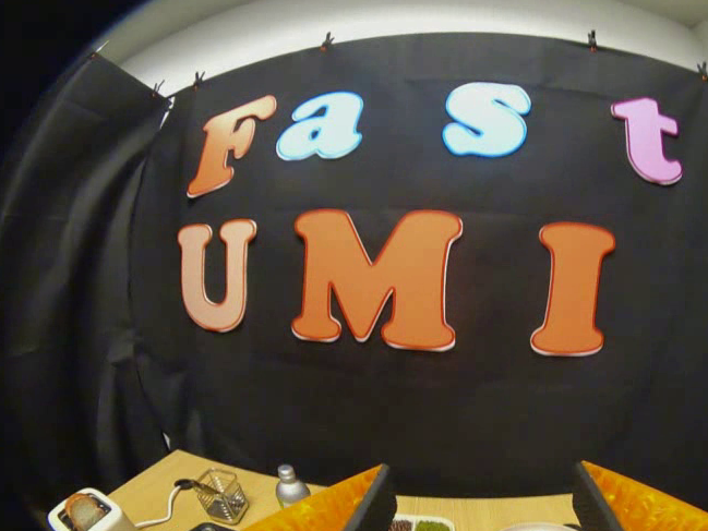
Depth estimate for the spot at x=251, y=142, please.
about 34.4 in
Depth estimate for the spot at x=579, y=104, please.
about 24.0 in
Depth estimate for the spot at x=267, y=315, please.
about 32.4 in
